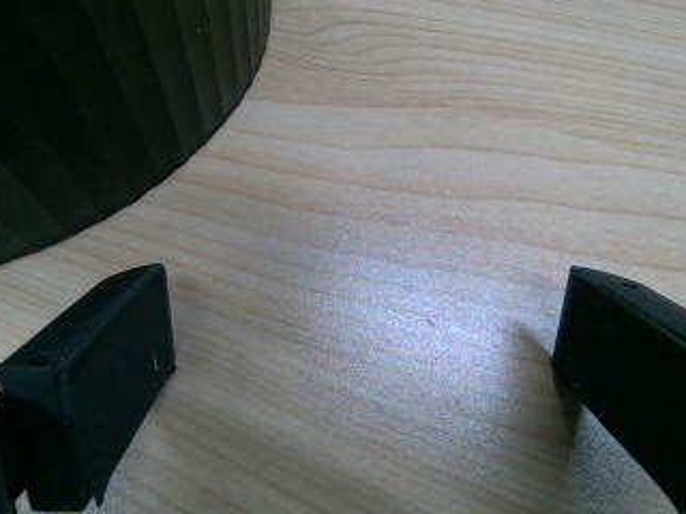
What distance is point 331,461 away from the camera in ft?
0.30

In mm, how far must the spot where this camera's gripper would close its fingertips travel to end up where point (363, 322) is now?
12

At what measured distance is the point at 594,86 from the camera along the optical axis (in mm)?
144

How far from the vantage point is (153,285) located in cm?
7.8

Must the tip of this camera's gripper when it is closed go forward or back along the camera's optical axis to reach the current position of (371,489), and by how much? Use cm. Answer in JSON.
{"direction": "back", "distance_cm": 2.4}

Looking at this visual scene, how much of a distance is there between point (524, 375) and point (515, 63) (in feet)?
0.33

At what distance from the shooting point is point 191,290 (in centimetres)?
10.6

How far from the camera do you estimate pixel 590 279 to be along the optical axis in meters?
0.08

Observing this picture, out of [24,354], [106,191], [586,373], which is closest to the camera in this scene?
[24,354]

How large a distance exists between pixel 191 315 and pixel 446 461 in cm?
6.1

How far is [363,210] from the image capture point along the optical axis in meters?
0.12

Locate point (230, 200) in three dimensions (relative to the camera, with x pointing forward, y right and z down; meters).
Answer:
(0.118, -0.029, -0.015)

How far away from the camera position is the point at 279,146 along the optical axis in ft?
0.42

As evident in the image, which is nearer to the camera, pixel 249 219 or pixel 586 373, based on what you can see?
pixel 586 373

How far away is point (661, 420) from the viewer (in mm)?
67

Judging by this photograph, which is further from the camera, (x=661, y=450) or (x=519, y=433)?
(x=519, y=433)

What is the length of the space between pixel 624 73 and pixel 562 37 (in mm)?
23

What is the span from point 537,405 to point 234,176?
0.09 metres

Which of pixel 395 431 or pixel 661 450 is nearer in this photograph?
pixel 661 450

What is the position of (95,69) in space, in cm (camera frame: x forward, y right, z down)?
(8.0, -4.4, -3.3)

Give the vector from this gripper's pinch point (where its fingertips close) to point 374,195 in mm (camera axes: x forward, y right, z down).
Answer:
(8, 4, -22)

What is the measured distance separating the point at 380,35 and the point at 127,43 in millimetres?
92

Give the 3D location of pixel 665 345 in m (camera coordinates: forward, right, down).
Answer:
(0.065, 0.044, 0.012)

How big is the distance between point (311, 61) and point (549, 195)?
0.264 ft

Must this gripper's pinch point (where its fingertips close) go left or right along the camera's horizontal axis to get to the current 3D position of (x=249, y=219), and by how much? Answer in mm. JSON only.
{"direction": "left", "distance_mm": 27}

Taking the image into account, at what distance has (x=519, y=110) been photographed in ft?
0.45

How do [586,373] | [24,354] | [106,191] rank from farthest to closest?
[106,191]
[586,373]
[24,354]
